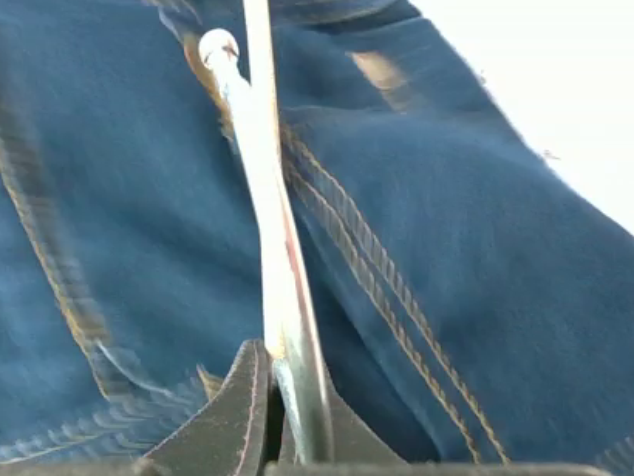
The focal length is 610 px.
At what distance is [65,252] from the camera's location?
0.579 feet

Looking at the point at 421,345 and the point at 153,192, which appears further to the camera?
the point at 153,192

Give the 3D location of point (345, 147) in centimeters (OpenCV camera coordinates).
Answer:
(0.8, -2.5, 17.0)

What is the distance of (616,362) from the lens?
0.447 ft

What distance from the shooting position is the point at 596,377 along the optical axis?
0.14 meters

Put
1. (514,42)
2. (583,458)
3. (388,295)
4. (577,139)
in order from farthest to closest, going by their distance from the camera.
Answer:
1. (514,42)
2. (577,139)
3. (388,295)
4. (583,458)

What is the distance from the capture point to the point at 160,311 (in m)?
0.17

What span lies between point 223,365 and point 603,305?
0.312 feet

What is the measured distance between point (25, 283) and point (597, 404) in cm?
15.6

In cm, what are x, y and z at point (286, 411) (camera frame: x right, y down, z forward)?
(-0.5, 2.8, 9.7)

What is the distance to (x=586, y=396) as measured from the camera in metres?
0.14

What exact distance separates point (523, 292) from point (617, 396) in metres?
0.03

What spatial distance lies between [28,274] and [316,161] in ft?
0.30

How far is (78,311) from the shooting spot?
0.559ft

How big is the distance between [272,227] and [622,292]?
0.273ft

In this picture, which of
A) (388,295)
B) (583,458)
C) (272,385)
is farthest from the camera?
(388,295)

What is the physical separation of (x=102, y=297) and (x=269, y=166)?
6.4cm

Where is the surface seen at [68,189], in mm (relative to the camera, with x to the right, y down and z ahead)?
(-74, -14, 181)

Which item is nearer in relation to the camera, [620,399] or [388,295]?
[620,399]

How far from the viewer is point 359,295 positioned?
15.6 centimetres

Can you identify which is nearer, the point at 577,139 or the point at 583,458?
the point at 583,458

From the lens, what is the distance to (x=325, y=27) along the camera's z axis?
204 millimetres

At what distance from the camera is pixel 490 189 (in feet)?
0.51
